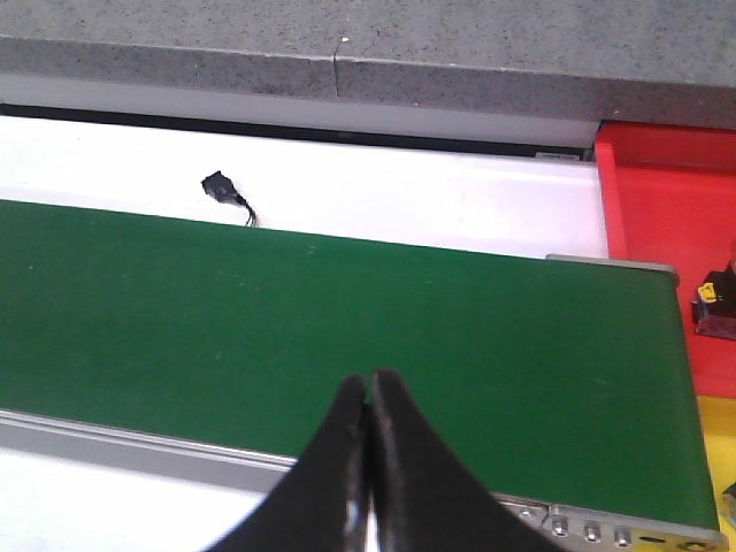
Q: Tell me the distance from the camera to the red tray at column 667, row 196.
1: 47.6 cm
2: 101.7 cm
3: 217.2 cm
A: 1: 47.6 cm
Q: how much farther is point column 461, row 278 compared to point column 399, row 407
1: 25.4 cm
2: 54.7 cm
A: 1: 25.4 cm
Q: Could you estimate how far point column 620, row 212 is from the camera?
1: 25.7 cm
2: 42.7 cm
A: 2: 42.7 cm
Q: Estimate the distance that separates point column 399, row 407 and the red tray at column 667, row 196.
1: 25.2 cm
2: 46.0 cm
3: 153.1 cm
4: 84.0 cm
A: 2: 46.0 cm
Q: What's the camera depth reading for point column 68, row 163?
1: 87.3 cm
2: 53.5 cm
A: 2: 53.5 cm
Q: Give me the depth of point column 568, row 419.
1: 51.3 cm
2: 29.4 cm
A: 2: 29.4 cm
